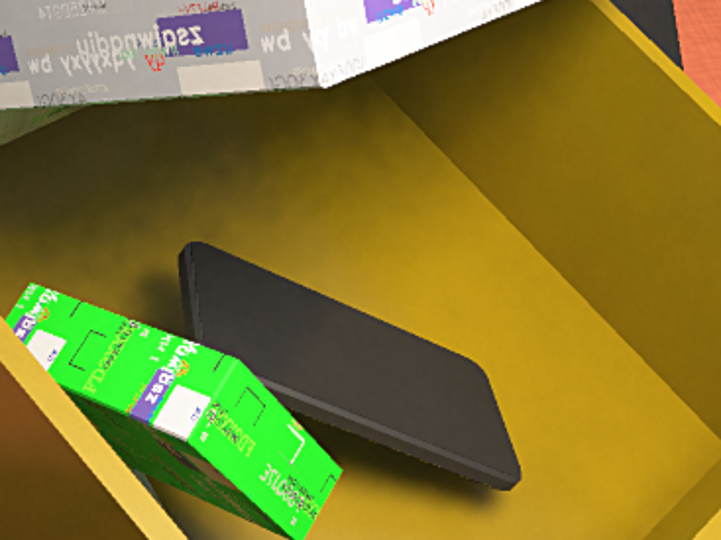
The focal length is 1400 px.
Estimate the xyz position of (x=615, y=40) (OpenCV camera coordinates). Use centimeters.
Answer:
(10.1, -9.1, 55.1)

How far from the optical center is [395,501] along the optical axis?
0.53 meters

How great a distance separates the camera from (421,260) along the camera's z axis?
60.1 cm

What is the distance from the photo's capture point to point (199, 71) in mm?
364

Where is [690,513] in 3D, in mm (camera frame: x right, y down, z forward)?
(116, 86, 495)

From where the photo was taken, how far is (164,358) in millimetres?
391

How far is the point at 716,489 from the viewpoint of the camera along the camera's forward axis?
49.5 cm

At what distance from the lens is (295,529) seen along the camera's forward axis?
1.388ft

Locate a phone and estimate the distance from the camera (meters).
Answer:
(348,366), 0.507 meters

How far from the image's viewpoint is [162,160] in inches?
22.79

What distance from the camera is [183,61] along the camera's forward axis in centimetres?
36.6

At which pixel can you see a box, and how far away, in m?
(179, 411), 0.379 m
